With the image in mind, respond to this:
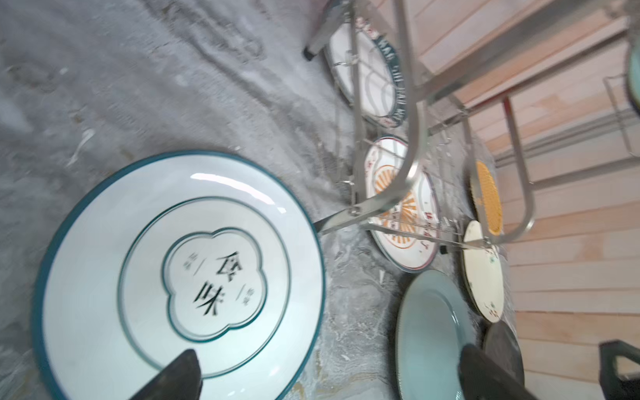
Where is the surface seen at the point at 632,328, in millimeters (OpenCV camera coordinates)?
(688, 264, 538)

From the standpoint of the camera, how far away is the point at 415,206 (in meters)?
0.438

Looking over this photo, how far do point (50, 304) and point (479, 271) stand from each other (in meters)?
0.636

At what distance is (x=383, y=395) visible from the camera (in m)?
0.304

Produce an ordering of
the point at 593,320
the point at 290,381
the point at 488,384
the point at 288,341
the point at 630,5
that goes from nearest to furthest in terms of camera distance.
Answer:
the point at 488,384 < the point at 630,5 < the point at 290,381 < the point at 288,341 < the point at 593,320

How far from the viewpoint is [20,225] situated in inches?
6.30

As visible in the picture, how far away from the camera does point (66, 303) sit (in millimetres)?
152

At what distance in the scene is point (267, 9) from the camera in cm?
33.4

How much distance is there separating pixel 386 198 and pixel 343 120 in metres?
0.205

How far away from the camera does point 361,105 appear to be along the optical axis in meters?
0.268

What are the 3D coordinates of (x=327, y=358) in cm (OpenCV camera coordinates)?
(0.9, 15.7, 26.9)

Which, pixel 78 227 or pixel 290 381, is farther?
pixel 290 381

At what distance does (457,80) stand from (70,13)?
0.282m

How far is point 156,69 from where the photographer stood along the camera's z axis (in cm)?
23.3

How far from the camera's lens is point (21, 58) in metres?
0.182

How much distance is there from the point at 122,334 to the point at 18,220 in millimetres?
87

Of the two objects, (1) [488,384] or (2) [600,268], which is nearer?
(1) [488,384]

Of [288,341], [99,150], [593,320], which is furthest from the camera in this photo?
[593,320]

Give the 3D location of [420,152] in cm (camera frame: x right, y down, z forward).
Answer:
(7.3, -3.2, 18.8)

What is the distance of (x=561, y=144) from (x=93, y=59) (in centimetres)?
103.2

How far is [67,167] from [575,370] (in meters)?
0.956

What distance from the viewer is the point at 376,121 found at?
42.4 cm

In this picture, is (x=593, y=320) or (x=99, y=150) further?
(x=593, y=320)
